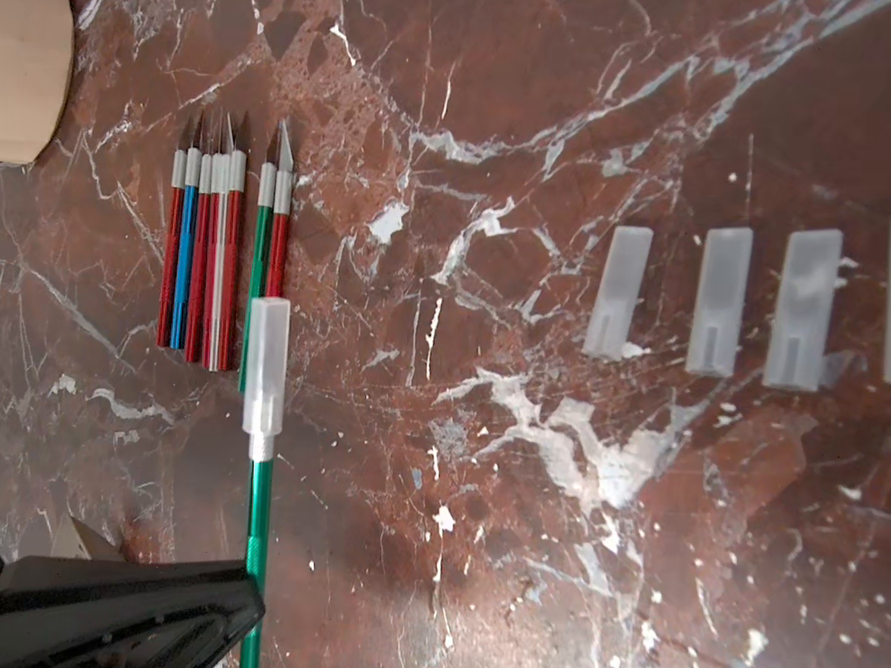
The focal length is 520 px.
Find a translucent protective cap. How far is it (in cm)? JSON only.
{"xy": [266, 338], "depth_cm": 16.0}
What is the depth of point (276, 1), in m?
0.281
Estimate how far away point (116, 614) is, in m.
0.164
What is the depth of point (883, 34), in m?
0.138
